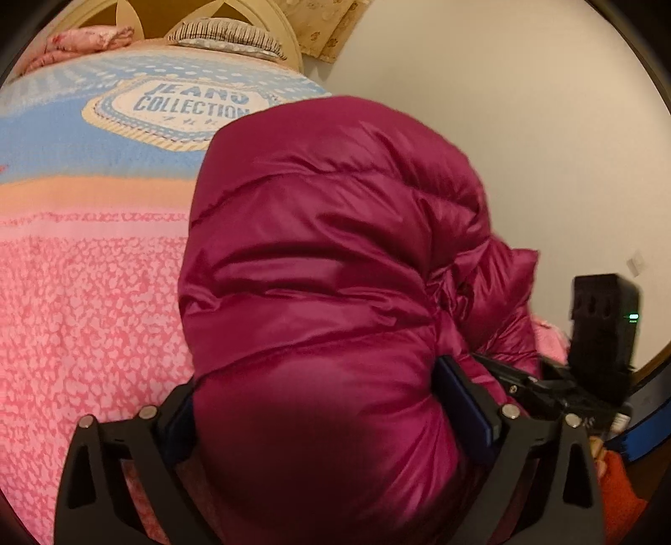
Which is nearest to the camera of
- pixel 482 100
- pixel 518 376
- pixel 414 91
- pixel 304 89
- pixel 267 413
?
pixel 267 413

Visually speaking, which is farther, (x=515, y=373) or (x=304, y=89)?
(x=304, y=89)

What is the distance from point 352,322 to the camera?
0.076 meters

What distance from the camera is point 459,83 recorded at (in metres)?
1.027

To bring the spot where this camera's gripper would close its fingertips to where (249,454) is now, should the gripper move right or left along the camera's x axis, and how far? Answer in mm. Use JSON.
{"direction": "left", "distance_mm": 23}

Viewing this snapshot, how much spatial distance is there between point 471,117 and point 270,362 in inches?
62.92

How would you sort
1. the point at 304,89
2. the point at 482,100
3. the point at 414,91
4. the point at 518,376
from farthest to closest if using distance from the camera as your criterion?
the point at 414,91 → the point at 482,100 → the point at 304,89 → the point at 518,376

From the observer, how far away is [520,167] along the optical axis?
90.5 centimetres

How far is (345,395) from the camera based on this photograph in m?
0.066

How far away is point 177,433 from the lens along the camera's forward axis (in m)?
0.062

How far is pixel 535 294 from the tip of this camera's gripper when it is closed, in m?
1.299

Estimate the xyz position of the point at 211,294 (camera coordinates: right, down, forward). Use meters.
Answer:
(-0.041, 0.003, 0.085)

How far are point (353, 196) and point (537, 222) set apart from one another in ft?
4.307

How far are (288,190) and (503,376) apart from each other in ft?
0.434

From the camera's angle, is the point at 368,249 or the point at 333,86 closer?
the point at 368,249

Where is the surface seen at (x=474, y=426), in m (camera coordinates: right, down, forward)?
(0.046, 0.044, 0.062)

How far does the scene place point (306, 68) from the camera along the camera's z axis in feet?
4.167

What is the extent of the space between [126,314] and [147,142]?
0.591 ft

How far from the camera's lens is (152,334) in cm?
9.3

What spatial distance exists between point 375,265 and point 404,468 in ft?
0.212

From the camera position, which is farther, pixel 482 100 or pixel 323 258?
pixel 482 100

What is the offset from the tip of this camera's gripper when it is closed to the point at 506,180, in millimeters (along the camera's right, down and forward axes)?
(899, -562, 858)

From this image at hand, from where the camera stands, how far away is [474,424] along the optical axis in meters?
0.062

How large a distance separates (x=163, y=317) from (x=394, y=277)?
10.0 centimetres

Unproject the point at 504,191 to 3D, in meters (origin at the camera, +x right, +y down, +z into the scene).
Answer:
(0.890, -0.474, 1.009)

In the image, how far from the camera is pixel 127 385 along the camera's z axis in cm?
7.4

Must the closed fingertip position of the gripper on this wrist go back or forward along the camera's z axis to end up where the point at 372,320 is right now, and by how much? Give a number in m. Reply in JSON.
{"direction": "back", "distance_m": 0.052}
